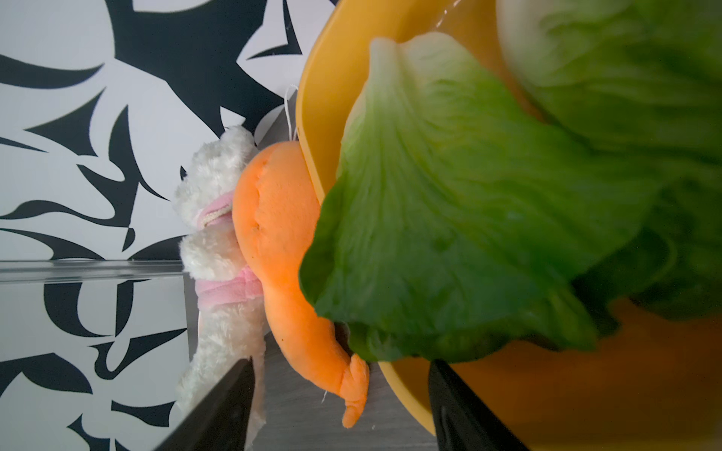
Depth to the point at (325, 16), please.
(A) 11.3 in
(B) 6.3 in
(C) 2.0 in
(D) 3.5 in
A
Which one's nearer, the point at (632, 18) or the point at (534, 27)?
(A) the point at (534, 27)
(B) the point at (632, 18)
B
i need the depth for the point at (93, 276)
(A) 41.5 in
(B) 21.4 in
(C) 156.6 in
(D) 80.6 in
B
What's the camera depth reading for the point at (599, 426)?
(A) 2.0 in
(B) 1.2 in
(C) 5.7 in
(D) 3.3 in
D
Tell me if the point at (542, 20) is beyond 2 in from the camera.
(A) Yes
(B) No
A
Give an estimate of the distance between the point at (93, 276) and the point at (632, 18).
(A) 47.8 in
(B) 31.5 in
B
